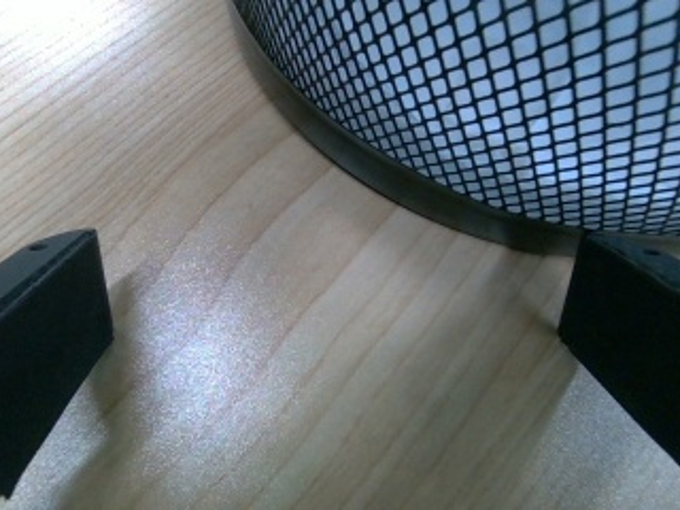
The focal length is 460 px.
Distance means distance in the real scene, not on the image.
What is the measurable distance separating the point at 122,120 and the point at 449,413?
0.456 feet

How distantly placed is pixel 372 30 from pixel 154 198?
8.2cm

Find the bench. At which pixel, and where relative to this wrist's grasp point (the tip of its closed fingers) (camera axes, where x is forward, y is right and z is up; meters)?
(69, 128), offset (0.033, -0.092, 0.049)

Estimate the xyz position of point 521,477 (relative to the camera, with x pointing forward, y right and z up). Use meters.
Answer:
(0.130, 0.050, -0.061)

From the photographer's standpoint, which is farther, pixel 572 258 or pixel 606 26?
pixel 572 258

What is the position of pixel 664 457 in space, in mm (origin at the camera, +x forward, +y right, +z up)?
(137, 91, -57)

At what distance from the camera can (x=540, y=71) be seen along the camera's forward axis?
10.7 centimetres

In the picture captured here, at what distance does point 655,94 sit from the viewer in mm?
105

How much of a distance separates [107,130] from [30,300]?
0.098 metres

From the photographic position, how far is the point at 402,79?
12.1 cm

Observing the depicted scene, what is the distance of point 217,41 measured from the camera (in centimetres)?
16.5

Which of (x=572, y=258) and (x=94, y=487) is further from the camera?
(x=572, y=258)

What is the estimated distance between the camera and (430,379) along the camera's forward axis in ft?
0.443

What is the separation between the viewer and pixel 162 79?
0.156m

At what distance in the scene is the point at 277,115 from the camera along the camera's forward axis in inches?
6.25

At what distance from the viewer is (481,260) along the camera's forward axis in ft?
0.490

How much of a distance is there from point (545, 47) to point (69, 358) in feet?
0.379

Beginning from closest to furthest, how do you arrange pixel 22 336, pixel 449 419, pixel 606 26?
pixel 22 336
pixel 606 26
pixel 449 419
